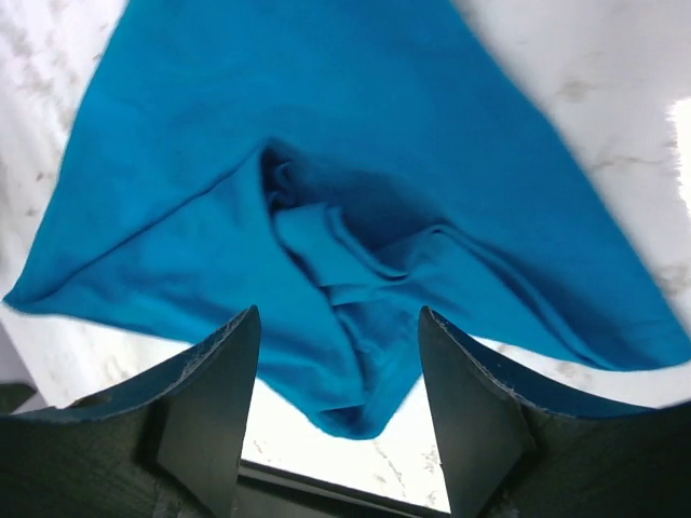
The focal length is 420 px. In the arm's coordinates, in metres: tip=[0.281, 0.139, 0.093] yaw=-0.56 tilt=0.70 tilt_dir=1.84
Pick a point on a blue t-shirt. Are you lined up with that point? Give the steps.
Blue t-shirt: pixel (356, 270)
Where the gripper would land if lowered straight down: (397, 268)
Offset right in the picture ≈ -0.020 m
Offset up in the picture ≈ -0.004 m
Picture right, in the arm's axes = (cos(yaw), sin(yaw)) = (cos(-0.56), sin(-0.56)) = (0.847, -0.531)
Picture up, in the arm's axes = (-sin(yaw), cos(yaw)) = (0.531, 0.847)
Move = offset right × picture right + offset up × picture up = -0.020 × (0.847, -0.531) + (-0.004) × (0.531, 0.847) = (-0.019, 0.007) m
Target = tip + move = (0.281, 0.139) + (-0.019, 0.007) = (0.262, 0.146) m
Distance to move = √((-0.019)² + 0.007²) = 0.02025 m
Lined up (within 0.02 m)? 0.02025 ≥ 0.02, so no
